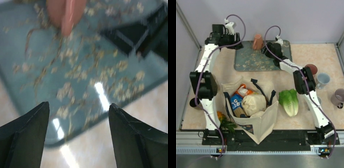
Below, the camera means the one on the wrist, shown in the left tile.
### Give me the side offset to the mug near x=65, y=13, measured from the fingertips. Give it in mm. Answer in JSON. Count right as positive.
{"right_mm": -20}

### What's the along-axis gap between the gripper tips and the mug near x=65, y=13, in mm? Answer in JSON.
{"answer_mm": 190}

